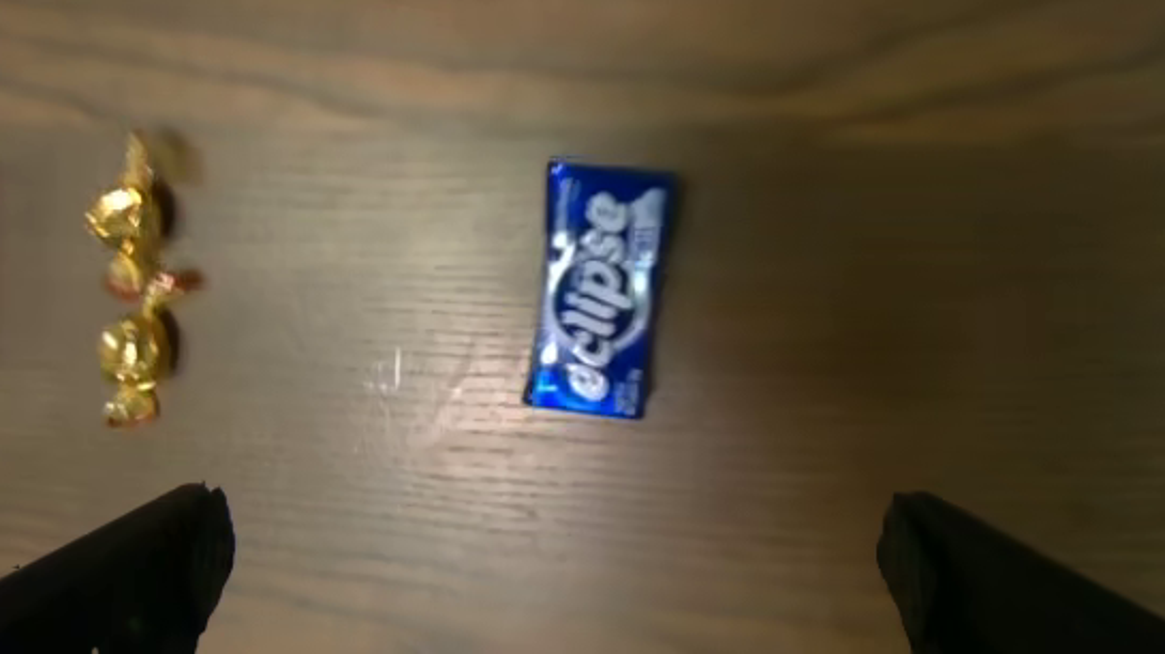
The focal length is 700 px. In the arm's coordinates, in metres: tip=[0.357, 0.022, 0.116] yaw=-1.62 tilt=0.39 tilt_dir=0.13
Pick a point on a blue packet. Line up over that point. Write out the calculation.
Blue packet: at (603, 287)
Where the gripper would land: (594, 338)
Gap right in the image ~ 0.002 m
Gap up in the image ~ 0.015 m
Image right, in the arm's axes = (cos(yaw), sin(yaw)) = (cos(-1.62), sin(-1.62)) = (-0.049, -0.999)
Image up, in the arm's axes = (-sin(yaw), cos(yaw)) = (0.999, -0.049)
Move = gap right * image right + gap up * image up = 0.002 * (-0.049, -0.999) + 0.015 * (0.999, -0.049) = (0.015, -0.003) m
New position = tip + move = (0.357, 0.022) + (0.015, -0.003) = (0.372, 0.019) m
Length of the move = sqrt(0.015**2 + (-0.003)**2) = 0.015 m
Lined up already (within 0.02 m)? 0.015 < 0.02, so yes
